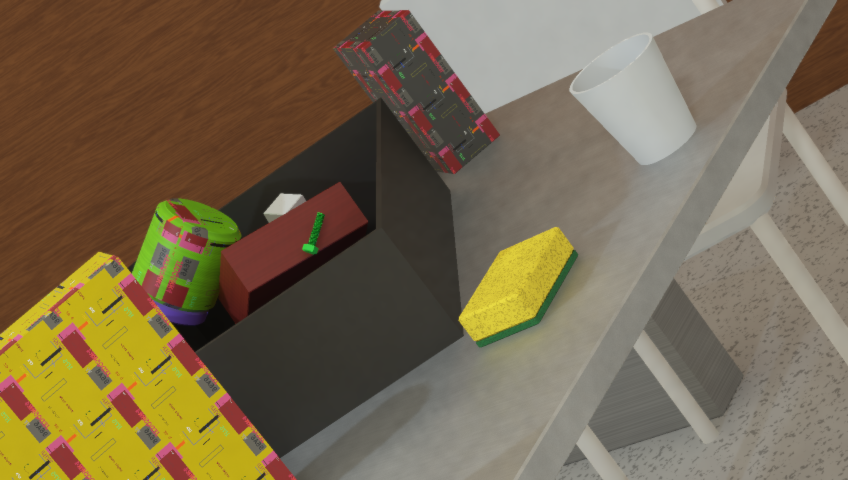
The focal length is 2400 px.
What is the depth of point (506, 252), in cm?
203.9
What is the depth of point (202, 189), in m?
4.924
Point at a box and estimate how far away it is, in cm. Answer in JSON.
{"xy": [417, 88], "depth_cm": 242.9}
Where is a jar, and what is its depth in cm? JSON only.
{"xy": [184, 258], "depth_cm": 227.8}
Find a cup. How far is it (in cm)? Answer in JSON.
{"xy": [636, 99], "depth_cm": 206.3}
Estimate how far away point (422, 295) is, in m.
2.022
